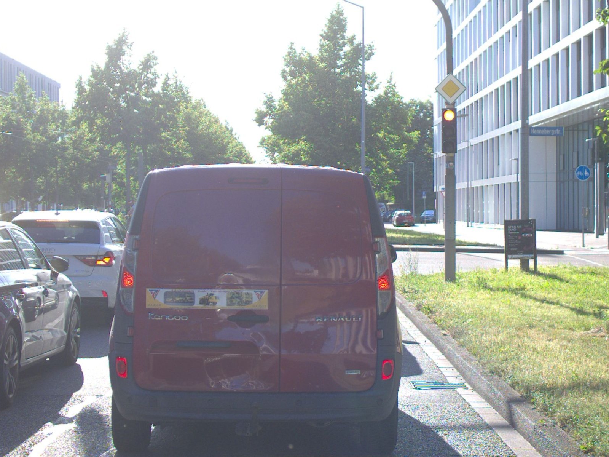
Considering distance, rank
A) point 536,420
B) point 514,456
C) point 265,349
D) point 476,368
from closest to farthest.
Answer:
point 265,349 < point 514,456 < point 536,420 < point 476,368

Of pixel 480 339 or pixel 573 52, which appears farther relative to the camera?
pixel 573 52

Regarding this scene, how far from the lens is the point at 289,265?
24.4 ft

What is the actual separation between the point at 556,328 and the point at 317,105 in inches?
2058

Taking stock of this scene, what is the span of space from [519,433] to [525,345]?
3.86 m

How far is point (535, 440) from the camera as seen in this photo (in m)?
8.72

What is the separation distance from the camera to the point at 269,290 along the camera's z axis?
7.48 m

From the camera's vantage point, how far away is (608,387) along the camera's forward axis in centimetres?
1009

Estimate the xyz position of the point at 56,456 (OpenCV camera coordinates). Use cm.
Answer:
(-151, 138, 795)

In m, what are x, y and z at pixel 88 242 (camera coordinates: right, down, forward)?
(-2.63, 0.17, 15.96)

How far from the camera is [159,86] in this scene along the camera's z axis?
67912mm

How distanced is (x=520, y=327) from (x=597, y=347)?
5.51 feet

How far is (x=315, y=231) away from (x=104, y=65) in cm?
6352

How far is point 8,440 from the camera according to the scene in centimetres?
849

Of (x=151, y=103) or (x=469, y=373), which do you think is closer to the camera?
(x=469, y=373)

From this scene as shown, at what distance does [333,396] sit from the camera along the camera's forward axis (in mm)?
7534

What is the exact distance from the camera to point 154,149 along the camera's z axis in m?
71.2

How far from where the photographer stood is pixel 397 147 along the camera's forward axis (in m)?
67.6

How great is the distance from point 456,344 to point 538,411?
4.60 metres

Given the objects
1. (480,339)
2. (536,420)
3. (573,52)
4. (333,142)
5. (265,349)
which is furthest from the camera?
(573,52)

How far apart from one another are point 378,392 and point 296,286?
771 mm

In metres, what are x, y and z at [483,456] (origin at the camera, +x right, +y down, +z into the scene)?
(1.14, 1.44, 8.27)

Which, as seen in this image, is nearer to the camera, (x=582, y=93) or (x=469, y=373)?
(x=469, y=373)
